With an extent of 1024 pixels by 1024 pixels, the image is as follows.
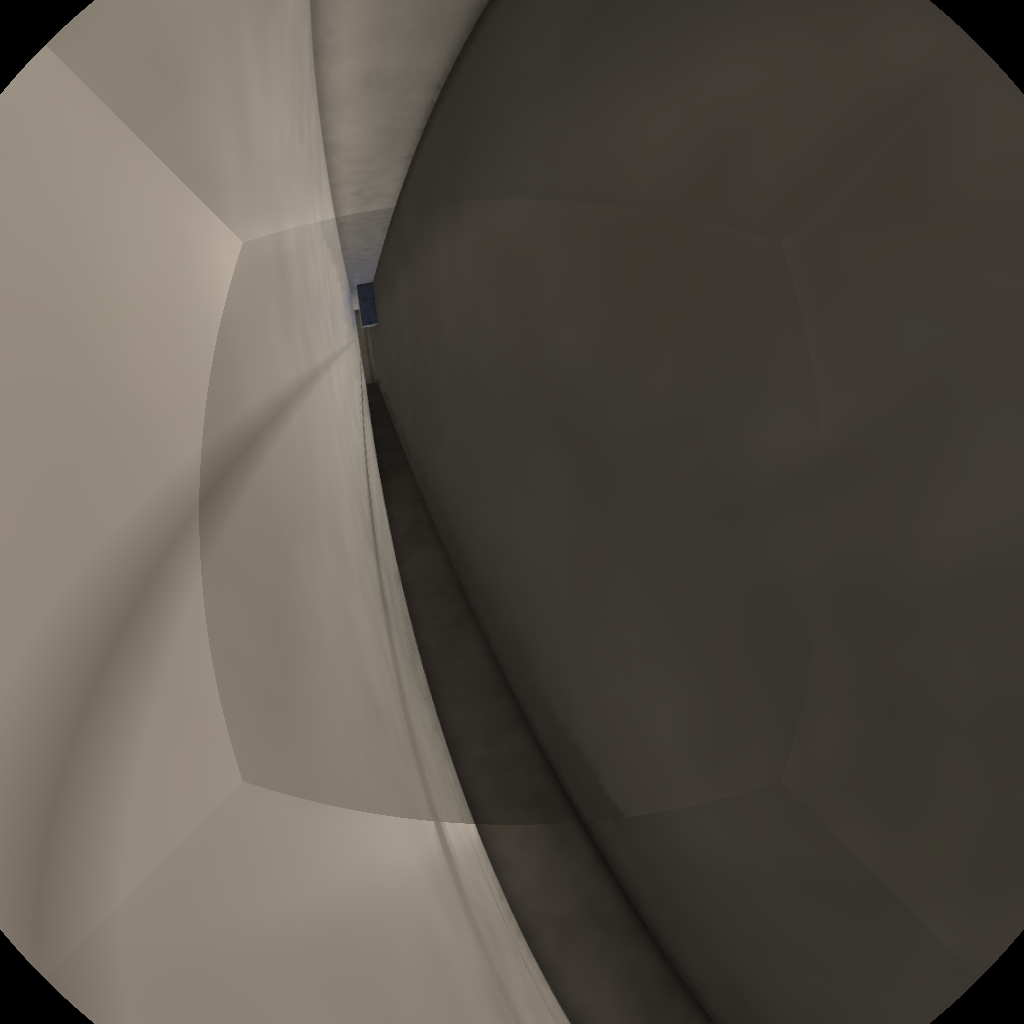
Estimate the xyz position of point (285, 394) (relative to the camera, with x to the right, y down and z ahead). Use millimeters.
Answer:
(-114, -59, 172)

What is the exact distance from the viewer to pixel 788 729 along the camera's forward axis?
177 mm

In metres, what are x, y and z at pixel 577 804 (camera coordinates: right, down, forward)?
(0.140, 0.624, 0.683)

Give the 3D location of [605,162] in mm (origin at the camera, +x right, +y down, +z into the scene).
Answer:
(66, -248, 200)

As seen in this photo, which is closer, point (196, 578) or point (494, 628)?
point (196, 578)

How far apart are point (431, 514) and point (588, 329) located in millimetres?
1719

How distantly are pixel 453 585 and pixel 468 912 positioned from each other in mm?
1314

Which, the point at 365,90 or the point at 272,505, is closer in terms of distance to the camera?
the point at 272,505

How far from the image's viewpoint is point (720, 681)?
238mm

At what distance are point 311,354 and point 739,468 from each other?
322mm

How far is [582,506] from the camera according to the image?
39.0 centimetres

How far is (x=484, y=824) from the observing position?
68.8 centimetres

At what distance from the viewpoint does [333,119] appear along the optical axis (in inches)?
17.17

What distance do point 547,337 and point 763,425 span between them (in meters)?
0.252

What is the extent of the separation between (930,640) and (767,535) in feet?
0.348

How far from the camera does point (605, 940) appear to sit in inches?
16.60

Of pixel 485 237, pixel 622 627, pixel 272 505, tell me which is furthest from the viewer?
pixel 485 237

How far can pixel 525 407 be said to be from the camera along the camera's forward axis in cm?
46.7

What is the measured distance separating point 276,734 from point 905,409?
227 mm

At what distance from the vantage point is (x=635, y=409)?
27.1 centimetres

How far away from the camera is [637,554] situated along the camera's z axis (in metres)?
0.315

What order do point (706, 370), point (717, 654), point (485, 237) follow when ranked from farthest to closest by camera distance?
point (485, 237) > point (717, 654) > point (706, 370)

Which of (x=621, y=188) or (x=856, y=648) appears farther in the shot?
(x=621, y=188)
